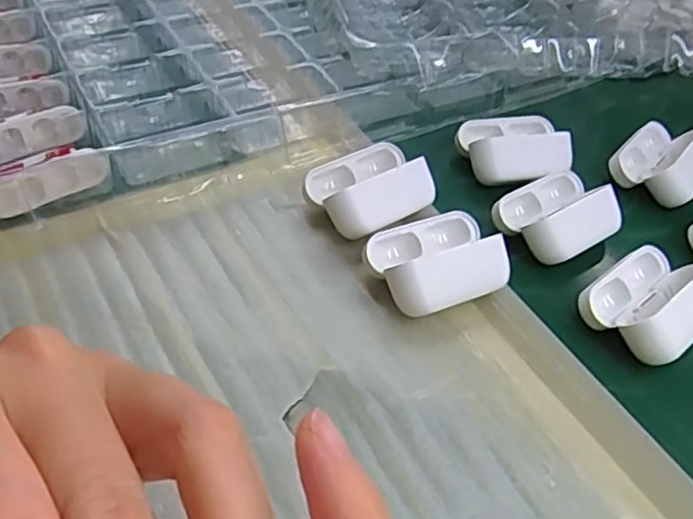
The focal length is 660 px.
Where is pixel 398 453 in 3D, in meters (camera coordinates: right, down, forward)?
(0.021, 0.080, 0.276)

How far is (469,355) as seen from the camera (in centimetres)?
31.5

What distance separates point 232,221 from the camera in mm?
365

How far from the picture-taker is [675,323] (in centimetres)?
32.0

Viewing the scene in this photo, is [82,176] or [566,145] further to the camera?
[566,145]

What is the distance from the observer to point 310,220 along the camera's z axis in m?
0.37

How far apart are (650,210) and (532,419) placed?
0.20 m

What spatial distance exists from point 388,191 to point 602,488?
0.17 meters

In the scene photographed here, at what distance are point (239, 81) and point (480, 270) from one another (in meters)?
0.23

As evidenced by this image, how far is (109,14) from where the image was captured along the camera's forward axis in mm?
507

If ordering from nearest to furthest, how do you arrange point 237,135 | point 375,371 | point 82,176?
point 375,371 → point 82,176 → point 237,135

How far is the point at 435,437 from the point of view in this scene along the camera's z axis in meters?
0.28

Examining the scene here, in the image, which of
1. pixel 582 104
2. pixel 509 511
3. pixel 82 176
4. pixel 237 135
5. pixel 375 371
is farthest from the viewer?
pixel 582 104

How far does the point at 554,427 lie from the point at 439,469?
5.7 centimetres

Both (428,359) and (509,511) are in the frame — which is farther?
(428,359)

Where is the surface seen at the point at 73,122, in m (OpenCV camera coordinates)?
(-0.158, -0.079, 0.383)

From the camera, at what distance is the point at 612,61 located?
424mm

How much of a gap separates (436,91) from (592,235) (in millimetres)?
155

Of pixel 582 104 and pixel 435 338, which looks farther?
pixel 582 104

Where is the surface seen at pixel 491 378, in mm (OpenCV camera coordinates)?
(67, 55, 306)

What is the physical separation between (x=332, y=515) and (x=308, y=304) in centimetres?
22.2

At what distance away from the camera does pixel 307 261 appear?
13.78 inches

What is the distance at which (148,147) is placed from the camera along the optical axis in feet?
1.26
